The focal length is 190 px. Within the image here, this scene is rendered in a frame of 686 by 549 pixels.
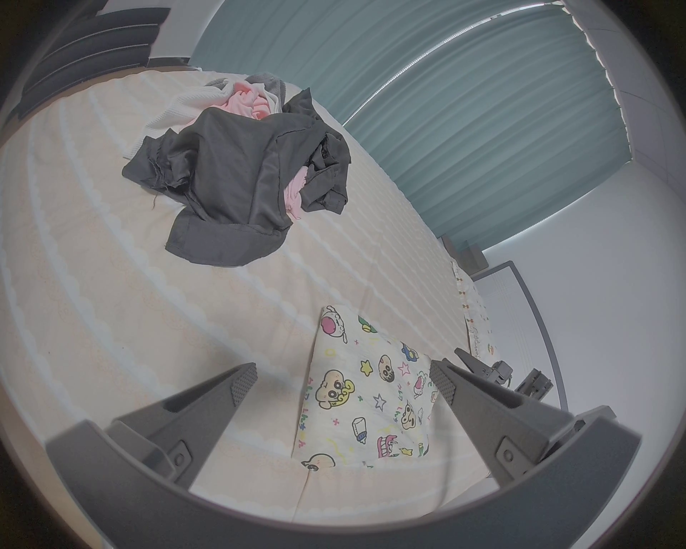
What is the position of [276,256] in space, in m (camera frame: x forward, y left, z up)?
(0.258, 0.095, 0.026)

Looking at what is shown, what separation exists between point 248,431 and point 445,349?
606 millimetres

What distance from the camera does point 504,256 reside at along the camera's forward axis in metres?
1.311

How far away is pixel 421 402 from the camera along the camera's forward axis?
0.919 feet

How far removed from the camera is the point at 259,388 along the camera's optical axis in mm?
168

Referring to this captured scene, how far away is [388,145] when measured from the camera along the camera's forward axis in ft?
3.836

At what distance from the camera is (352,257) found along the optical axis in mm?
391

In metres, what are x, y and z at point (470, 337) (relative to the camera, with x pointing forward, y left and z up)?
(0.793, -0.651, -0.321)

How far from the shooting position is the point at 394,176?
1318 millimetres

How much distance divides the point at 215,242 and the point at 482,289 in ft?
5.656

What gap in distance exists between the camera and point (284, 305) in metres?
0.235

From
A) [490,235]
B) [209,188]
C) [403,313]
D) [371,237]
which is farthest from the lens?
[490,235]

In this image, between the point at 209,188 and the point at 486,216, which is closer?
the point at 209,188

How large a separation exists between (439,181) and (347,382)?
1557mm

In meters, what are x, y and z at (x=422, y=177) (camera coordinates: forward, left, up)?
(1.270, -0.629, 0.754)

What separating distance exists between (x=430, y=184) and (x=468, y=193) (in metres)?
0.333

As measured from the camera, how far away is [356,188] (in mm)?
577

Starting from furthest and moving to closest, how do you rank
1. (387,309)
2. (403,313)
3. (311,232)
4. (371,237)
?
(371,237)
(403,313)
(387,309)
(311,232)

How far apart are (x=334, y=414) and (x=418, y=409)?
196 mm

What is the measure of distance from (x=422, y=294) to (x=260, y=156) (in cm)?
57.8

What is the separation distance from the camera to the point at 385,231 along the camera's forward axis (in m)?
0.588

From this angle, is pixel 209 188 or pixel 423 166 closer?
pixel 209 188

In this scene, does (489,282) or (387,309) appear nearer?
(387,309)
